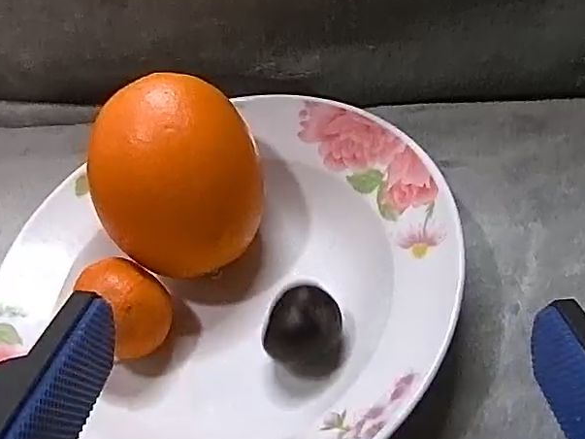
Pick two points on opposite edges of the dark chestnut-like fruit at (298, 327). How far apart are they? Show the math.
Physical size: about 2.5 cm
Edge pixels: (268, 318), (345, 342)
Apparent size = sqrt((345 - 268)^2 + (342 - 318)^2) = 81 px
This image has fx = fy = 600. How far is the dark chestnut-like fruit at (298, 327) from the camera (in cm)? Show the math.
Distance from the camera = focal length * physical size / apparent size = 600 * 2.5 / 81 = 18.5 cm
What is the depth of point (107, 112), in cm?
20.9
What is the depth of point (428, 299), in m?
0.17
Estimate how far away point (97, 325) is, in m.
0.11
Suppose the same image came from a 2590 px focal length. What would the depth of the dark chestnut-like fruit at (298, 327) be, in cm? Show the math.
Distance from the camera = focal length * physical size / apparent size = 2590 * 2.5 / 81 = 79.9 cm
